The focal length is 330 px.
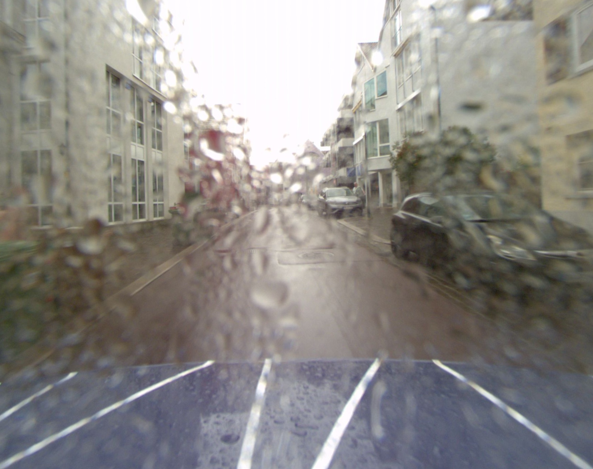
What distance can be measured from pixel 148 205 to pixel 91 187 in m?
4.03

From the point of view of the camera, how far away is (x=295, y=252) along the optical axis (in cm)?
869

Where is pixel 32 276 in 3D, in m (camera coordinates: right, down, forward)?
(-2.74, 0.43, 3.22)

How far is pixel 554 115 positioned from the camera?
8.29 metres

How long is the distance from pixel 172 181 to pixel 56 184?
21.1 ft

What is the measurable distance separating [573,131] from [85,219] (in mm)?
13501

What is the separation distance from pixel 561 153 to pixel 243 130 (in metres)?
36.4

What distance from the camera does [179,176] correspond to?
17.0 m

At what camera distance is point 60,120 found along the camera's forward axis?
968 centimetres

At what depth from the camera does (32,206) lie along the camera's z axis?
1054 cm

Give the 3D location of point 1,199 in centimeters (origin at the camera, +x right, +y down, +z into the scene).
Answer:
(-520, -60, 528)

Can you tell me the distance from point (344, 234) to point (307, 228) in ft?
6.20

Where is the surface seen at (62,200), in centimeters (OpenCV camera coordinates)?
(-768, -109, 998)

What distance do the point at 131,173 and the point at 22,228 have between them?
7.75 m

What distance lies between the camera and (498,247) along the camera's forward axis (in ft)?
15.2

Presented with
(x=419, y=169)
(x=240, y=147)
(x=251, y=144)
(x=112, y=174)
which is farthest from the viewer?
(x=251, y=144)

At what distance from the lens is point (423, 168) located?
49.4ft

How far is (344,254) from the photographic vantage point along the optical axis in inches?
323

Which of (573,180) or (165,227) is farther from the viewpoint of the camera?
(165,227)

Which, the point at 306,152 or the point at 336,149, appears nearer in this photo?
the point at 336,149

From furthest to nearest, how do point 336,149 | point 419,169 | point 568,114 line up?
1. point 336,149
2. point 419,169
3. point 568,114

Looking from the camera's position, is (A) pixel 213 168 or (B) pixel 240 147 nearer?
(A) pixel 213 168

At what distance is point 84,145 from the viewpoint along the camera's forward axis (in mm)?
9768
